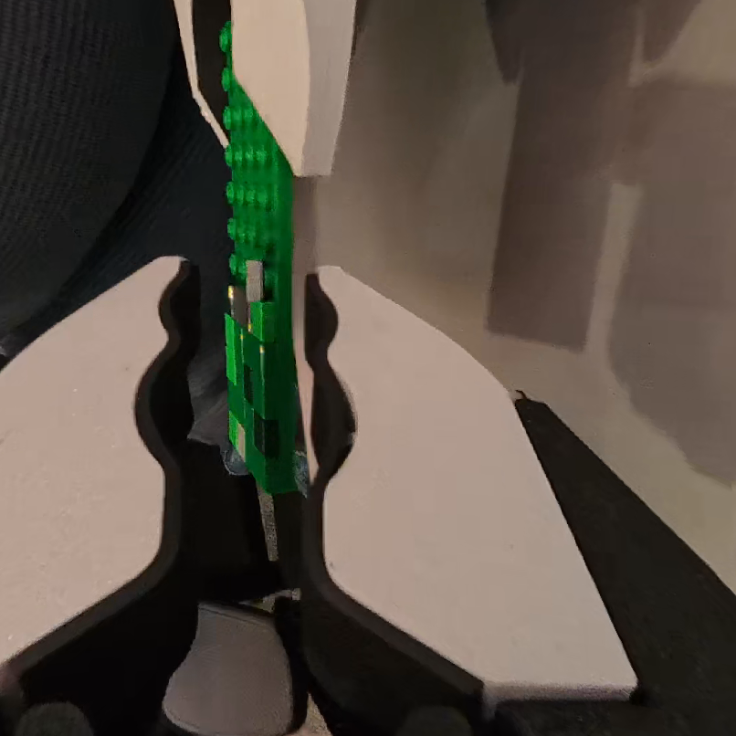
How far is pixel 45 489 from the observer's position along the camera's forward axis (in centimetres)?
7.6

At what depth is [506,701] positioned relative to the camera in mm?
66

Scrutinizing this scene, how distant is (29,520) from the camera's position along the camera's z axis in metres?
0.07

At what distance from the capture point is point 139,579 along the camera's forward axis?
0.226 ft

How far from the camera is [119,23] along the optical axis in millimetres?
221
